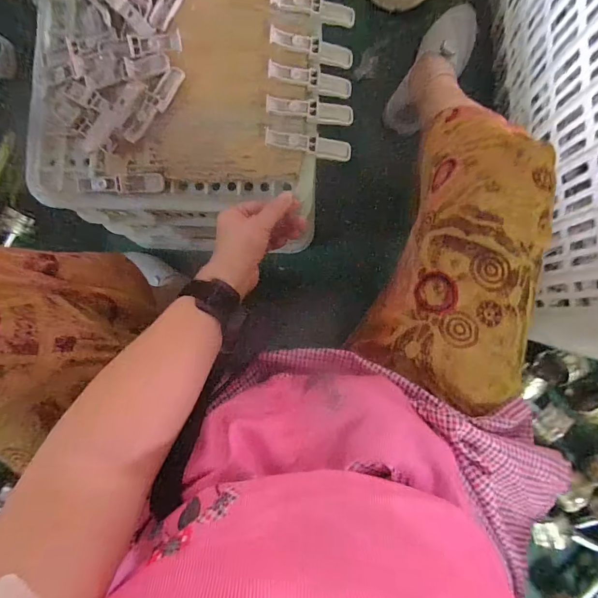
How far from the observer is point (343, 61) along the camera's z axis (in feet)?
1.477

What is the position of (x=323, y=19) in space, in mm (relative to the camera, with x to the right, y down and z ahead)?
(28, -324, 440)

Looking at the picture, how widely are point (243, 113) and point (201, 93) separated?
0.053m

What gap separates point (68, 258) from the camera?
1.297 feet

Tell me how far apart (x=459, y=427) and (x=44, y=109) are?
0.558 m

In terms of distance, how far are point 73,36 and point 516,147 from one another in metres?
0.504

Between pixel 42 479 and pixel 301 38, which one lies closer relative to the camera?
pixel 42 479

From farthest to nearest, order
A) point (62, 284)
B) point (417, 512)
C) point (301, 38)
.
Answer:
point (301, 38)
point (62, 284)
point (417, 512)

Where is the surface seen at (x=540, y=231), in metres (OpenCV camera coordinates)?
(0.219, -0.062, 0.356)

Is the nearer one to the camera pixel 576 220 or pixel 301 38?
pixel 301 38

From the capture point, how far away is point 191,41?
43.2 centimetres

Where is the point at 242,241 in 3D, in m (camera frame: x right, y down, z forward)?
(-0.057, -0.058, 0.385)

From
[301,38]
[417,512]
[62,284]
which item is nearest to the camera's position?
[417,512]

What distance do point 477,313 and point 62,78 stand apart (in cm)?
52.7

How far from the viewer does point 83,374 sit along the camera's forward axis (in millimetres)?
330

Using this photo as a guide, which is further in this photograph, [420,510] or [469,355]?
[469,355]

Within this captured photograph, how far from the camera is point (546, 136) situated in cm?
52.4

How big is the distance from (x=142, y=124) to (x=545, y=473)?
52.9cm

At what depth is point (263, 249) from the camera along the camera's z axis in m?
0.400

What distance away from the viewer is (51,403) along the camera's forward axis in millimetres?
310

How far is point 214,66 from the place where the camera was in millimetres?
441

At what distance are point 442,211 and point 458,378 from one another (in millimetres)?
162

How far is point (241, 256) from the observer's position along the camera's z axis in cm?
38.1
